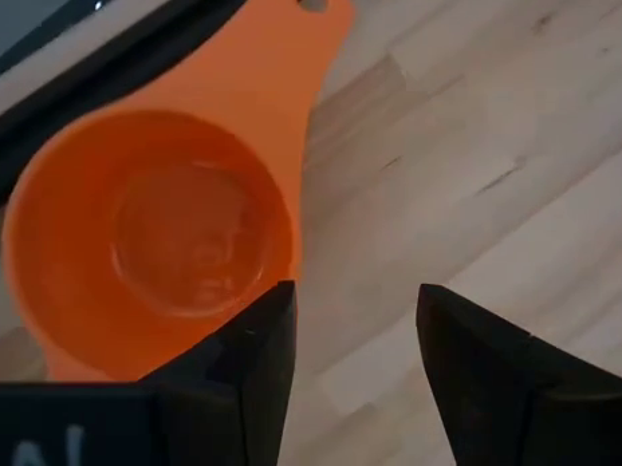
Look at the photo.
Is the gripper currently to the right of the orange cup located at x=153, y=245, so that it must move left? Return a boolean.
Answer:
True
Does the TCP fall short of the orange cup located at x=153, y=245 after 10 cm along its heading? Return a boolean.
Answer:
False
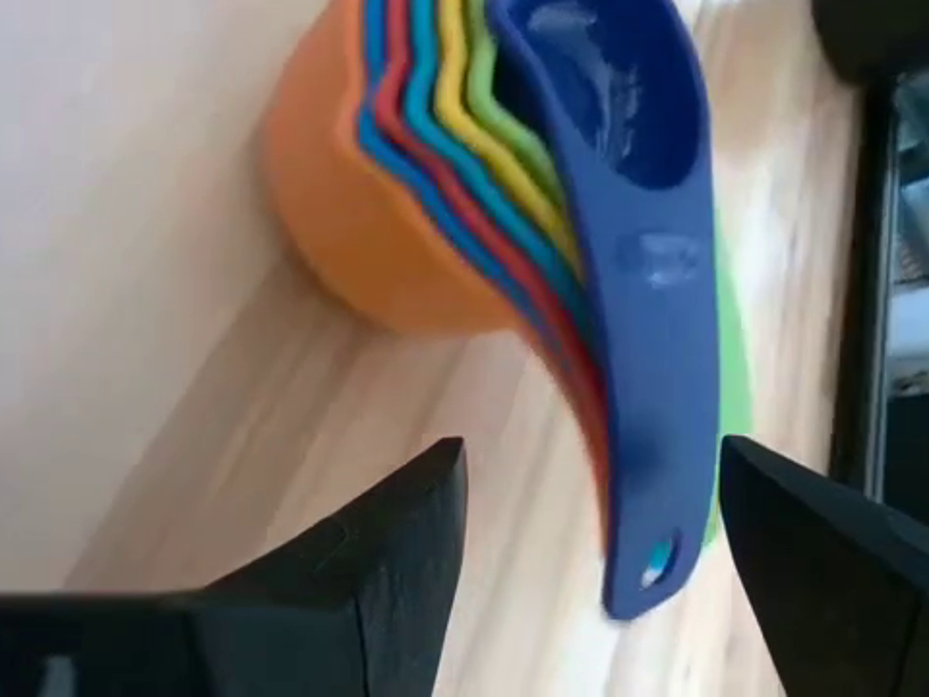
Is the gripper currently to the right of the dark blue handle located at x=659, y=388, so that it must move left? Return a boolean.
Answer:
False
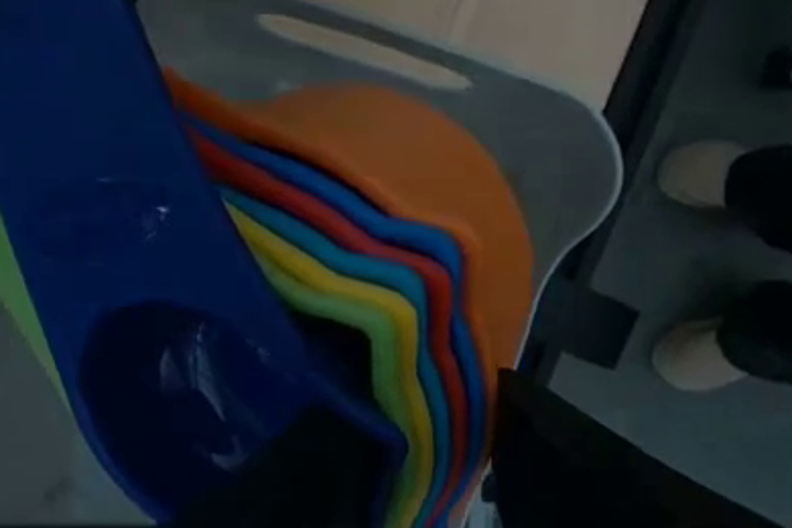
Is the gripper currently to the right of the grey basket located at x=561, y=141, so that it must move left? Return a boolean.
Answer:
False
